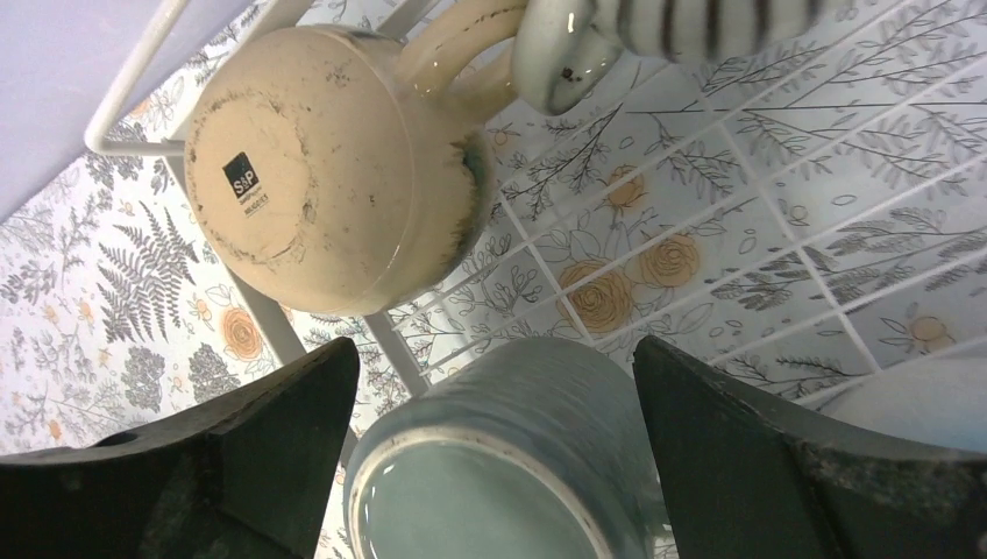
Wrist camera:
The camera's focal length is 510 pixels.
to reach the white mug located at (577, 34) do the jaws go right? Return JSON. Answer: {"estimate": true}
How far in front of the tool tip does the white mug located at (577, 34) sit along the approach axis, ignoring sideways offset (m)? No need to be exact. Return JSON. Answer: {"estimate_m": 0.06}
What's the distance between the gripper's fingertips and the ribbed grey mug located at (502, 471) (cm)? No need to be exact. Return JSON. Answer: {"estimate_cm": 3}
